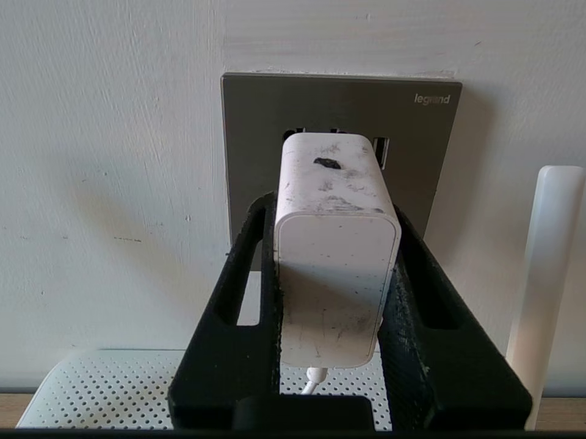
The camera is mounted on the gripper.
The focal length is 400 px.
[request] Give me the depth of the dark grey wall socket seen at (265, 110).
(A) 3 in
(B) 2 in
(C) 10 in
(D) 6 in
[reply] D
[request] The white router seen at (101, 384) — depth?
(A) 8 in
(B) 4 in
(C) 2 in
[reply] A
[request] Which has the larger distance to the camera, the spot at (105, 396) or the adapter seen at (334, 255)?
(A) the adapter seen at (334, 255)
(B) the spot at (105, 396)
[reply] B
